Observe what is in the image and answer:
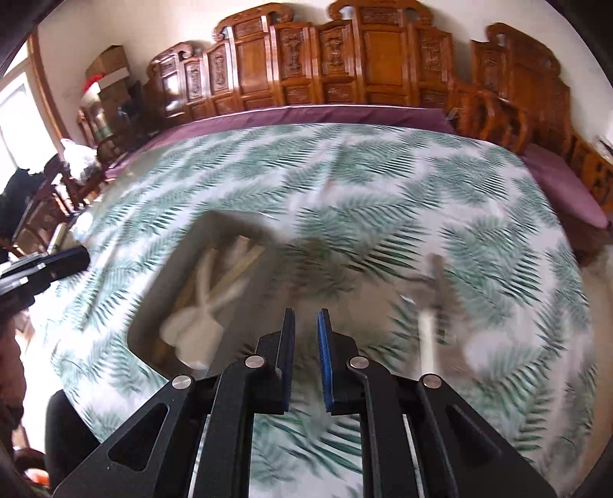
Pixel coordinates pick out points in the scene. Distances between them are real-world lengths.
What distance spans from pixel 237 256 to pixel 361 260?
155 millimetres

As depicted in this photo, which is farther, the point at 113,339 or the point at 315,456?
the point at 113,339

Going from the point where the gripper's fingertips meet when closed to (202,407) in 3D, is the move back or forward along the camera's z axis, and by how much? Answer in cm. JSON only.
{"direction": "back", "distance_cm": 6.4}

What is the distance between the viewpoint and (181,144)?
676 millimetres

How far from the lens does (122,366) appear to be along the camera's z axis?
0.224 m

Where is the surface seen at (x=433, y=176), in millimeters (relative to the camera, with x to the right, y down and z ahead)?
(231, -149, 362)

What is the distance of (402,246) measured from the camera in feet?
0.920

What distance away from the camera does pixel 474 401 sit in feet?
0.507

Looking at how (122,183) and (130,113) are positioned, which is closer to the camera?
(122,183)

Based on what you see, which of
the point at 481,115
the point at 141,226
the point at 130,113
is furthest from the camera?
the point at 130,113

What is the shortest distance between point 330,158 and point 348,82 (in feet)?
2.787

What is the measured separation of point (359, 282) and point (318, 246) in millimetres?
73

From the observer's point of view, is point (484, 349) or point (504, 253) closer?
point (484, 349)

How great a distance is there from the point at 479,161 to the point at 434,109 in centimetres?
70.9

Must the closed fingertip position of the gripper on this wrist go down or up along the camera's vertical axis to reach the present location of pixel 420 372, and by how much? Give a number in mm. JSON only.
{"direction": "down", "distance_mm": 73}

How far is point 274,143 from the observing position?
20.21 inches

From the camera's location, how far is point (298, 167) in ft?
1.395

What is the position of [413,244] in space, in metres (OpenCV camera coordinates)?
(0.138, -0.018, 0.280)

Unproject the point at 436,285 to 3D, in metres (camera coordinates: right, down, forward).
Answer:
(0.151, 0.030, 0.240)

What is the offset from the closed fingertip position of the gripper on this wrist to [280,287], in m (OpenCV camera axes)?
(-0.030, -0.003, 0.141)

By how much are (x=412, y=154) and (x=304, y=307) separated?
0.380m

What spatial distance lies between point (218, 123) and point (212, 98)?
310 mm

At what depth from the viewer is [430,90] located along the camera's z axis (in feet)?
2.618

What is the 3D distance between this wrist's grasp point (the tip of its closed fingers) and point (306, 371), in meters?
0.107

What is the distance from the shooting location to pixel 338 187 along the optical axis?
0.370 metres

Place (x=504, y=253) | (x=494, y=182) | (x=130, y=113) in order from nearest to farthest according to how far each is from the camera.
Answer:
(x=504, y=253) → (x=494, y=182) → (x=130, y=113)

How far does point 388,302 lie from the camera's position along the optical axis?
0.240m
